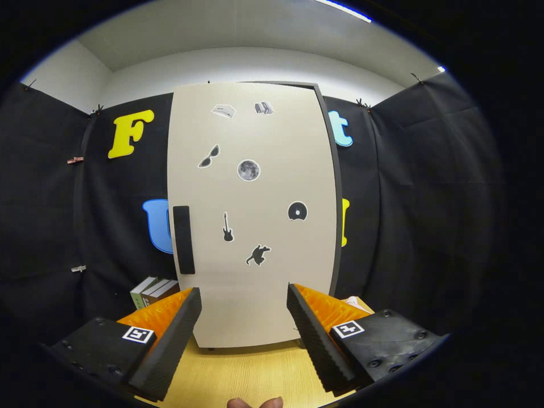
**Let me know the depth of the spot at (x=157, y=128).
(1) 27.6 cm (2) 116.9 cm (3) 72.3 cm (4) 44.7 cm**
3

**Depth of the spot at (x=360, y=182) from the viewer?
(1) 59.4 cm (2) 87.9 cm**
2

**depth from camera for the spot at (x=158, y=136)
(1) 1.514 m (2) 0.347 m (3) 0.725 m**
3

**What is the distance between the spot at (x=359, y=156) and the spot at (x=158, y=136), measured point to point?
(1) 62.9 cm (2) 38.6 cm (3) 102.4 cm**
3

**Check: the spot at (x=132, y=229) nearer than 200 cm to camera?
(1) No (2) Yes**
2

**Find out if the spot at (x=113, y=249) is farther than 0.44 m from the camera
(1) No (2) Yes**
2

